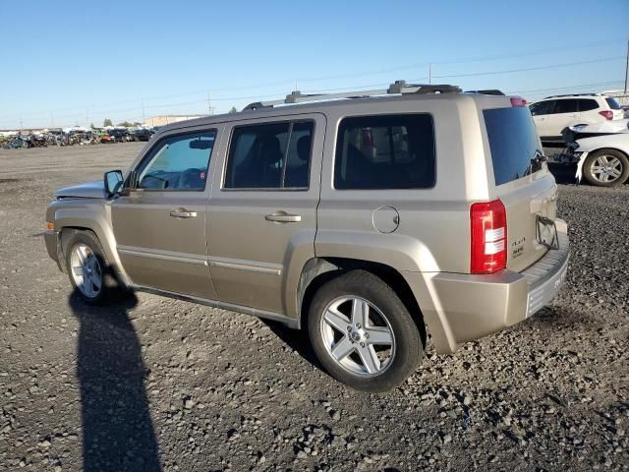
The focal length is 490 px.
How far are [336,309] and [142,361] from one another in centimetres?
166

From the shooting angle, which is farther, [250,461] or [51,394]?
[51,394]

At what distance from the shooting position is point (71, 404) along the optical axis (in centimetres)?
327

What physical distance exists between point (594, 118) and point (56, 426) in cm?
1743

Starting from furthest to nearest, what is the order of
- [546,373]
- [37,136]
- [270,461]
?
1. [37,136]
2. [546,373]
3. [270,461]

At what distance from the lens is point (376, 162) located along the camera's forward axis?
10.2 feet

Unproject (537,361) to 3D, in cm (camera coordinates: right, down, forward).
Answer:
(162, 91, 356)

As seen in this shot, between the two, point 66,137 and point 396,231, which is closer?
point 396,231

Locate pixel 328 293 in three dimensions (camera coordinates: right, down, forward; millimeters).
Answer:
(97, 390, 3318)

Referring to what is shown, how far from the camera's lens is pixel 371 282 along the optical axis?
313 cm

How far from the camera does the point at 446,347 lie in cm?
303

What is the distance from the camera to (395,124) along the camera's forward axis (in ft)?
10.0

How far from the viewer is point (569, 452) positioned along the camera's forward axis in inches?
103

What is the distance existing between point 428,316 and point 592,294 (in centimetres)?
259

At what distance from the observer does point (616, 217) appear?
7676mm

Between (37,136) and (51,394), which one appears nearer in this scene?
(51,394)

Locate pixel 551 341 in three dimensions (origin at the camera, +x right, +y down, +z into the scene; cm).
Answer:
(186, 83, 383)

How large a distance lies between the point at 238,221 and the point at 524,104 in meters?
2.24

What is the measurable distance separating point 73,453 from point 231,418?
906 millimetres

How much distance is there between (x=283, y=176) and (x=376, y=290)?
1.07 meters

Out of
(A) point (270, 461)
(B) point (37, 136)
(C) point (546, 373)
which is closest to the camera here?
(A) point (270, 461)

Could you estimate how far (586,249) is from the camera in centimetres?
612

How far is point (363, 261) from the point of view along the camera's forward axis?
10.4ft
